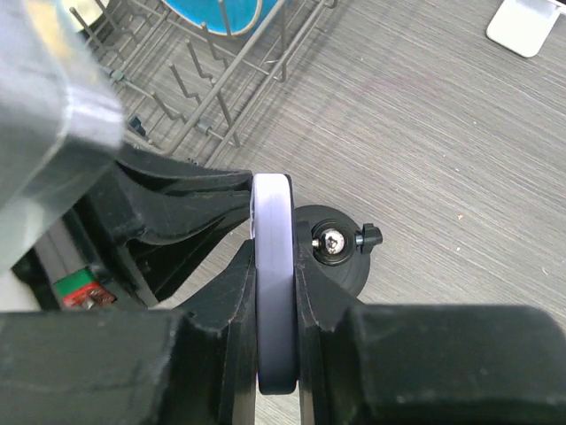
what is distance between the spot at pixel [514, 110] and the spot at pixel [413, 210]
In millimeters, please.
Around 178mm.
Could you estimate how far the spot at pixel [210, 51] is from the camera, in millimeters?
Around 422mm.
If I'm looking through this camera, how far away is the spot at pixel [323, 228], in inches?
Around 14.4in.
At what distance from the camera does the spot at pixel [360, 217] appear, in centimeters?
Around 38.5cm.
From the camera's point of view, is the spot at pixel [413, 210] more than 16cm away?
Yes.
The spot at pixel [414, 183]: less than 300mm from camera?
No.
